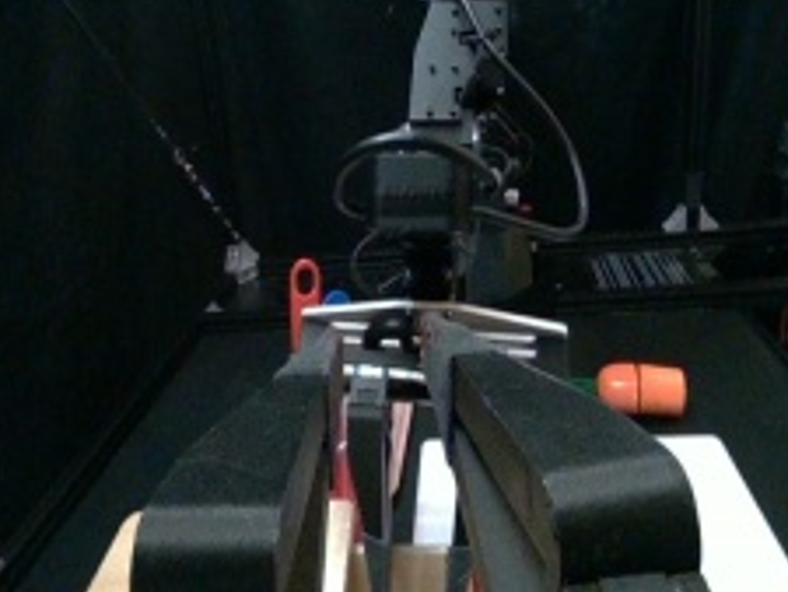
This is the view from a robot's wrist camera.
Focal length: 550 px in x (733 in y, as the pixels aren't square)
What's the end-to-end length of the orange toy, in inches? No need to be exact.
3 inches

